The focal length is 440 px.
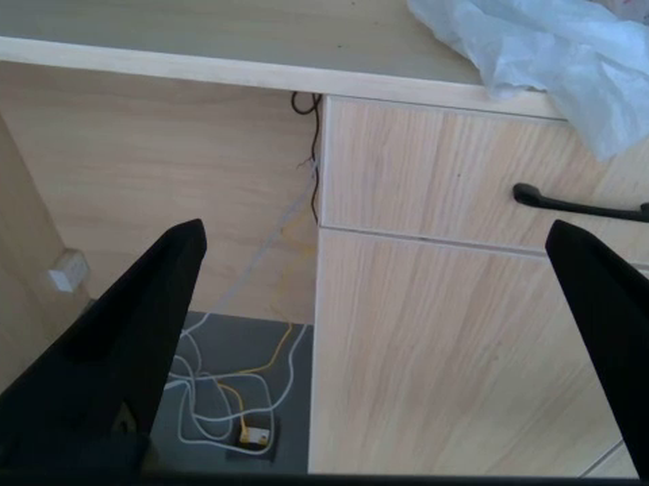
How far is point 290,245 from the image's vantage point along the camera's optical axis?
1.06 meters

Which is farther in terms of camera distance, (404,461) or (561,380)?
(404,461)

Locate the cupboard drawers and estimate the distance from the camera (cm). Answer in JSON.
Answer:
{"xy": [457, 176], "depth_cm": 35.8}

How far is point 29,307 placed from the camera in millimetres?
1095

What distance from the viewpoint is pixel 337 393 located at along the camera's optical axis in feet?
2.00

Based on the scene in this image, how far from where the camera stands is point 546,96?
0.30 metres

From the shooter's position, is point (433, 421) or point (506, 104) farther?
point (433, 421)

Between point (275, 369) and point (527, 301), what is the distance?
2.735 feet

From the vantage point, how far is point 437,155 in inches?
13.73

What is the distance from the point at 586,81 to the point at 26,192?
3.655 ft

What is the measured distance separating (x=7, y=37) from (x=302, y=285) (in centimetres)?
87.4

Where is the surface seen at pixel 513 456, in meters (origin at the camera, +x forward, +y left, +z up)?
(0.672, -0.295, -0.335)

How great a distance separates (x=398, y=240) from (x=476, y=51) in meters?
0.17

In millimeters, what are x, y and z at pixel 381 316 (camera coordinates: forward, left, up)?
(486, -64, -81)

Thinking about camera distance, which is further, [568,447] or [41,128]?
[41,128]

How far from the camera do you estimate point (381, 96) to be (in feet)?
1.05

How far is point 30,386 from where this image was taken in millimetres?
74

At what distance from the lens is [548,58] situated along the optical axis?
26.4 centimetres
